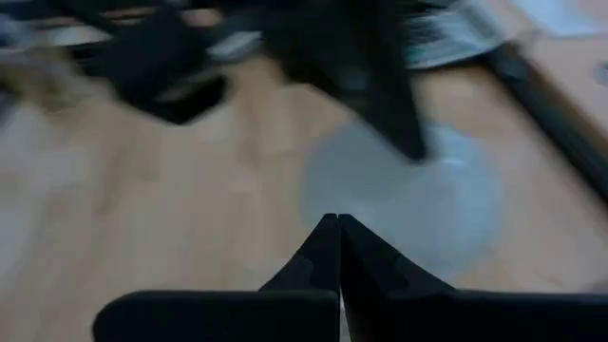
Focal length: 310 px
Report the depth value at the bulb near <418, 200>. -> Maybe 32.7cm.
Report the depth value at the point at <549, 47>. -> Maybe 47.2cm.
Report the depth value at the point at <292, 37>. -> Maybe 13.2cm.
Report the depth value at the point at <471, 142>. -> Maybe 37.0cm.
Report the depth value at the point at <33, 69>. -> Maybe 41.5cm.
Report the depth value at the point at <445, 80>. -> Maybe 44.2cm.
